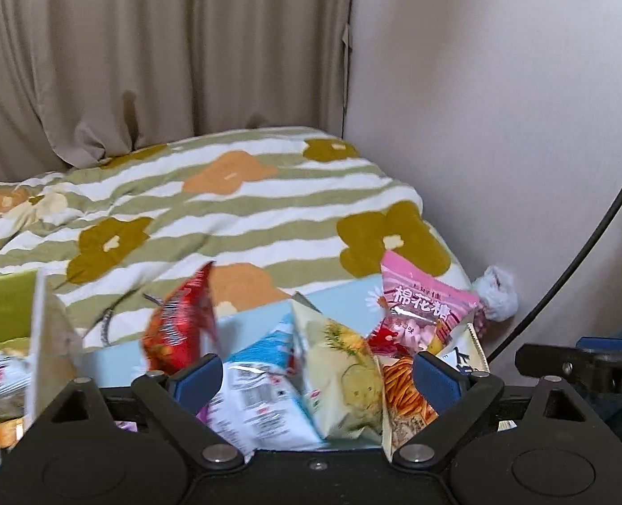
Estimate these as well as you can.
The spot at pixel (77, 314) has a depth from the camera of 55.3 cm.
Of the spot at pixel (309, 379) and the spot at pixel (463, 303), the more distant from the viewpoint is the spot at pixel (463, 303).
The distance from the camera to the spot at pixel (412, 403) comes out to 25.2 cm.
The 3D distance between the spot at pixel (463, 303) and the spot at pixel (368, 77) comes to 113.4 cm.
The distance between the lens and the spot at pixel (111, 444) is 5.3 cm.
